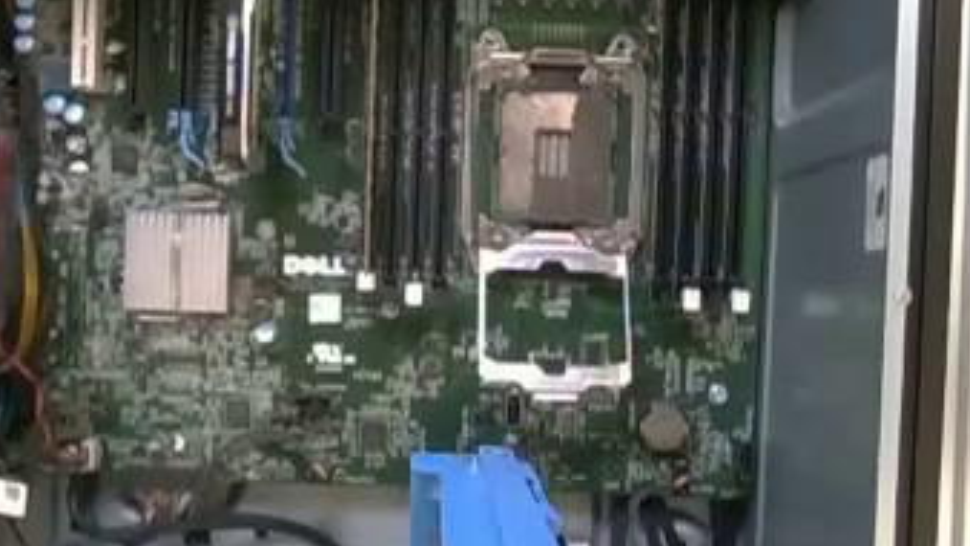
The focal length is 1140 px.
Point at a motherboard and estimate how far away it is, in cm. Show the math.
Position in the image: (394, 84)
Edges: (41, 140), (767, 140)
Size in pixels = 767 - 41 = 726 px
Physical size: about 31.2 cm
Distance from the camera = focal length * physical size / size in pixels = 1140 * 31.2 / 726 = 49.0 cm
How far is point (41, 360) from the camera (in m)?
0.48
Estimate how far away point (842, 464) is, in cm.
38.7
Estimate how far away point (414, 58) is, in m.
0.48
